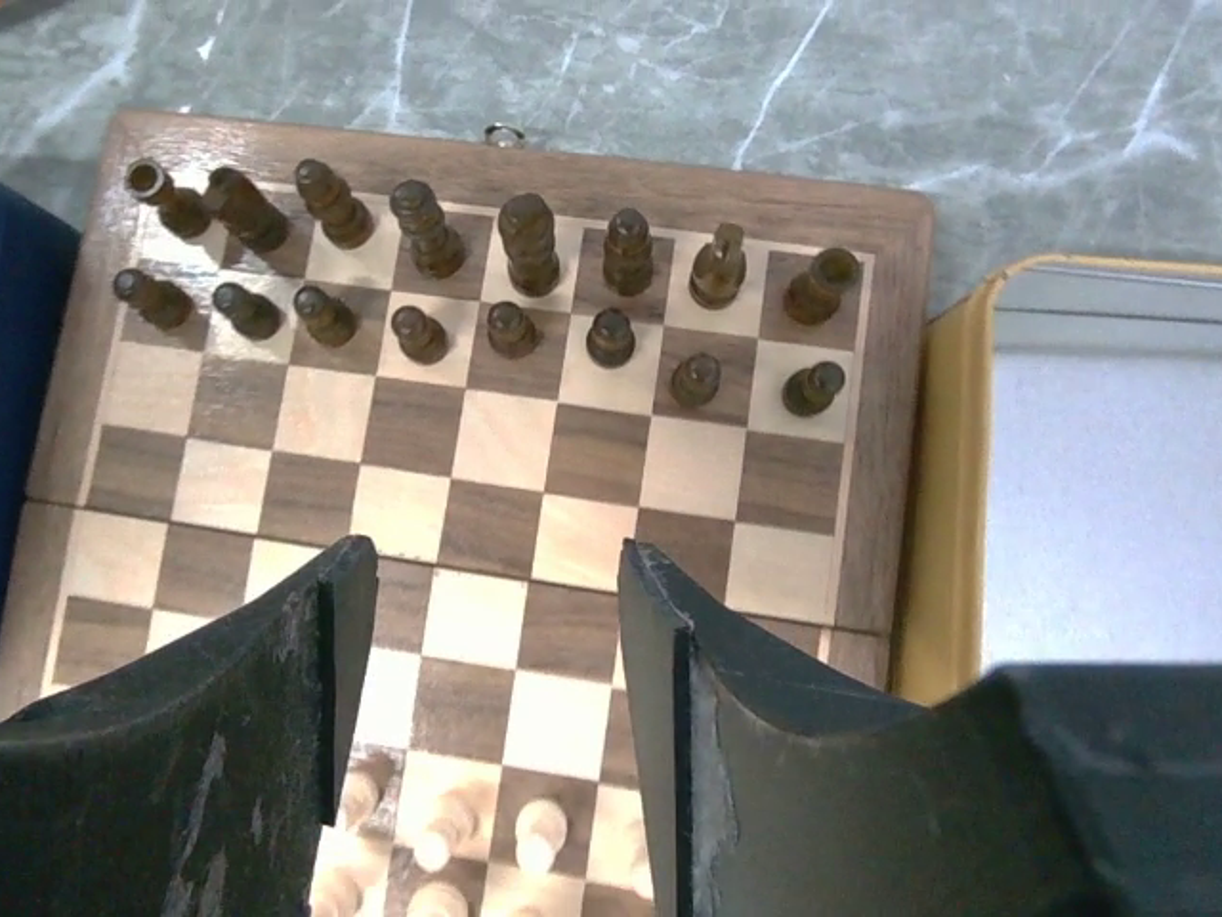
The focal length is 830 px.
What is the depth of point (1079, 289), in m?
0.254
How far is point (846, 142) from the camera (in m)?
0.299
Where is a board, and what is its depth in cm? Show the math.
Position in the image: (230, 447)
Endpoints: (28, 485), (894, 580)
Size in pixels = √((894 - 28)² + (580 - 485)²) = 871 px
Actual size ≈ 28.8 cm
Distance = focal length · actual size / size in pixels = 830 · 28.8 / 871 = 27.4 cm
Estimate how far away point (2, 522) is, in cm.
27.7
